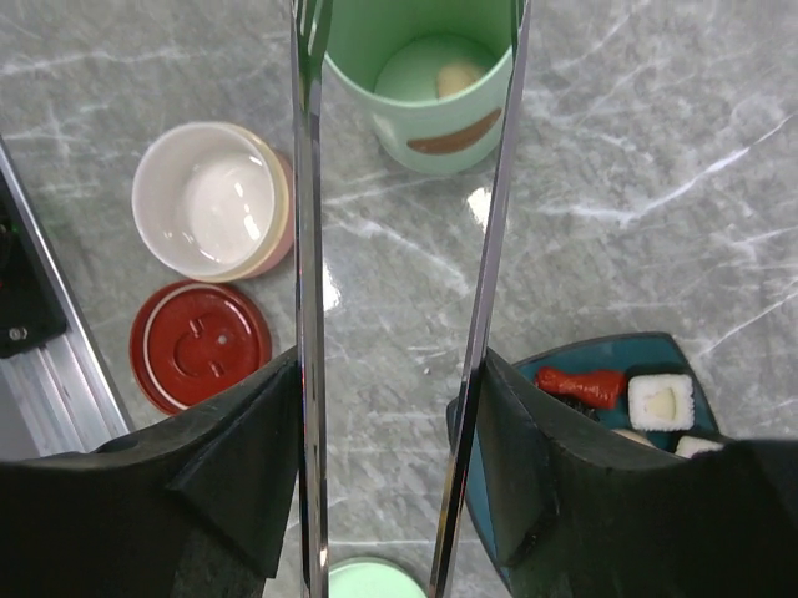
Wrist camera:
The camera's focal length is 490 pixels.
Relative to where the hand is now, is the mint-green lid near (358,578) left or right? Left.
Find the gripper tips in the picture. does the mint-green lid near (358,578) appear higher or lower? Lower.
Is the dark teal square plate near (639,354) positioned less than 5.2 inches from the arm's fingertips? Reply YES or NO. NO.
